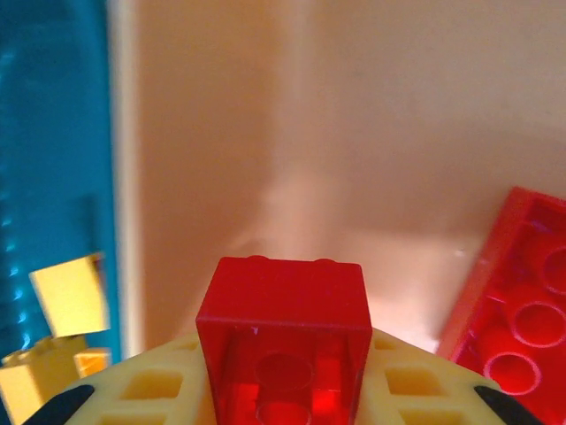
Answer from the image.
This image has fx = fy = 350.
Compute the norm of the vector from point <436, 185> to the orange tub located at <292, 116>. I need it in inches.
2.2 in
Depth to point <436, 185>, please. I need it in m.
0.113 m
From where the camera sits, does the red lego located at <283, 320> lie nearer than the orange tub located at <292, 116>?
Yes
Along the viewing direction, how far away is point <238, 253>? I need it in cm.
12.8 cm
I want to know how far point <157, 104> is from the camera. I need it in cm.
8.5 cm
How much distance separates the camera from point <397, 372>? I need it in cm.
6.9 cm
